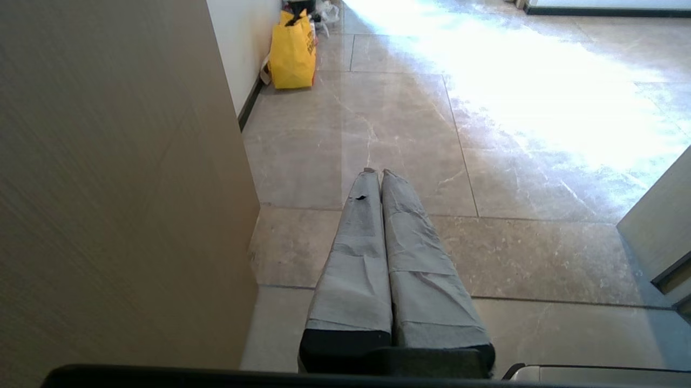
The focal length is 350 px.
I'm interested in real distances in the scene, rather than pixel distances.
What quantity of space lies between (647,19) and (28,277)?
2.935 metres

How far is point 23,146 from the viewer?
24.2 cm

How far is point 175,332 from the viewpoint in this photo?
17.92 inches

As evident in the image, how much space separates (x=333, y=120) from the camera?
1.316 meters

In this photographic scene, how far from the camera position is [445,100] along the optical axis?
1422mm

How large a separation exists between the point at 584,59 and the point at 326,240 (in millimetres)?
1638

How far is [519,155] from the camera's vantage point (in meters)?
1.180

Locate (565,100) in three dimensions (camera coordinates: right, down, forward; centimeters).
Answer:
(90.8, -40.8, 142.5)

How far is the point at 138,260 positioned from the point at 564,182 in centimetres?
116.7

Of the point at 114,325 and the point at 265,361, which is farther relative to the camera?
the point at 265,361

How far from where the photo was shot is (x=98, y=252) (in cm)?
31.6

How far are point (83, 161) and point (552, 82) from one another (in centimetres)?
174.9

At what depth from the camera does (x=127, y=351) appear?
36.2cm

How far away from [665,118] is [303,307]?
1.539m

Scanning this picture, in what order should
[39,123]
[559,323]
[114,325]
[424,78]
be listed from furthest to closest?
[424,78], [559,323], [114,325], [39,123]

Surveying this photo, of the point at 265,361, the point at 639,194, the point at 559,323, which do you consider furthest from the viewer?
the point at 639,194

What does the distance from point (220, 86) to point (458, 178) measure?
2.445ft

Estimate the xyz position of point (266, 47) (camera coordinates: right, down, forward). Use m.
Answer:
(-0.349, -0.686, 1.567)

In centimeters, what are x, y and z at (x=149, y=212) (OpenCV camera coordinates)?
(-21.8, 1.4, 39.3)

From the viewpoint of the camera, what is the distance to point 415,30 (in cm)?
190.9

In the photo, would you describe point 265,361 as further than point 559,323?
No

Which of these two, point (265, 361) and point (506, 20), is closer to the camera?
point (265, 361)

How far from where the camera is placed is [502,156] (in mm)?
1180
